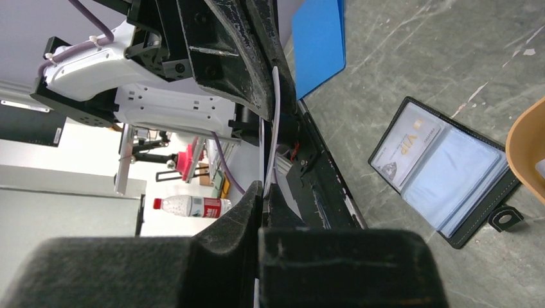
the card at column 415, row 131 max extent:
3.7 in
viewer distance to the card at column 415, row 131:
13.0 in
